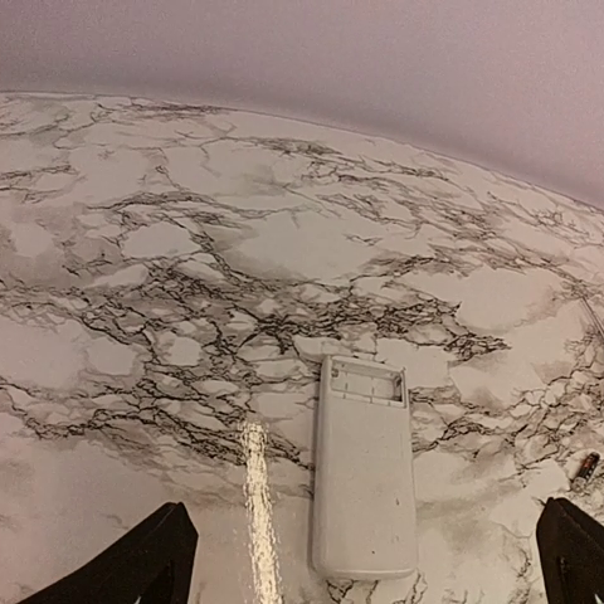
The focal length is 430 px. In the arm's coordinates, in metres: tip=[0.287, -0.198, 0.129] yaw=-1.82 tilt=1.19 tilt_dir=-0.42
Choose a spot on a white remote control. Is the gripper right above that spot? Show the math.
White remote control: pixel (363, 449)
Spot straight below the gripper: (274, 577)
Gap right in the image ≈ 0.041 m
Gap up in the image ≈ 0.072 m
Image right, in the arm's axes = (cos(yaw), sin(yaw)) = (cos(-1.82), sin(-1.82)) = (-0.247, -0.969)
Image up, in the arm's axes = (-sin(yaw), cos(yaw)) = (0.969, -0.247)
Move = gap right × image right + gap up × image up = 0.041 × (-0.247, -0.969) + 0.072 × (0.969, -0.247) = (0.060, -0.058) m
Goal = tip + move = (0.287, -0.198) + (0.060, -0.058) = (0.347, -0.256) m
Length of the move = √(0.060² + (-0.058)²) = 0.083 m
Lined up (within 0.02 m)? 0.083 ≥ 0.02, so no
